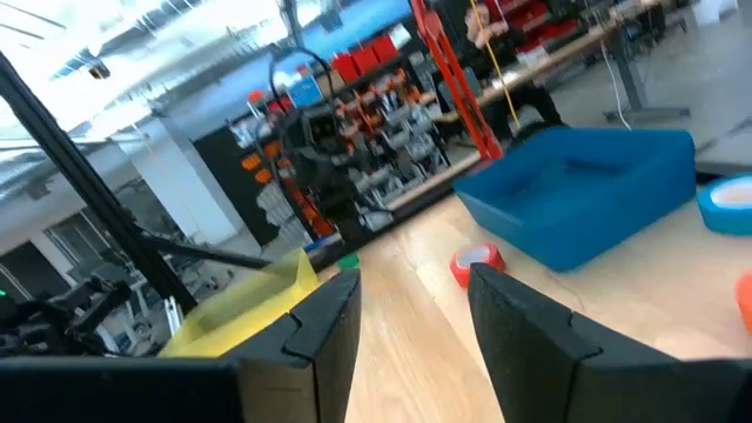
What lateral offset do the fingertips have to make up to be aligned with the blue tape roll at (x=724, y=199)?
Close to 29.4 cm right.
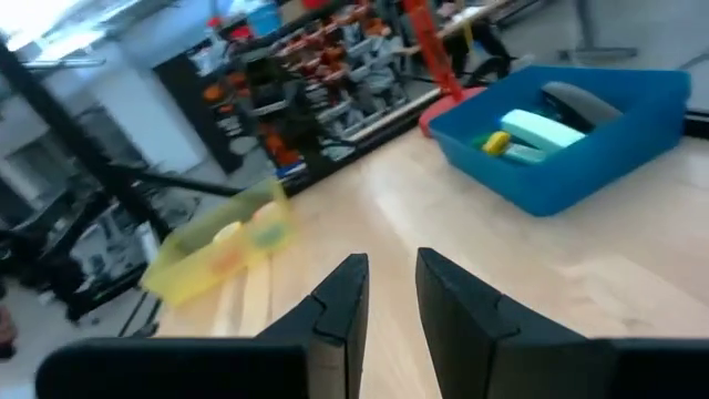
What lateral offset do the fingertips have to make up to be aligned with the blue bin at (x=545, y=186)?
Close to 16.9 cm right.
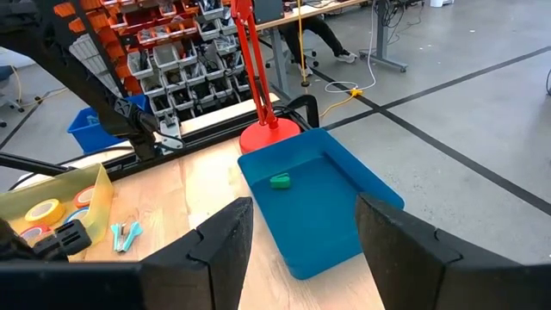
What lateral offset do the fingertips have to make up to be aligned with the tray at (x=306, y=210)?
Close to 4.2 cm right.
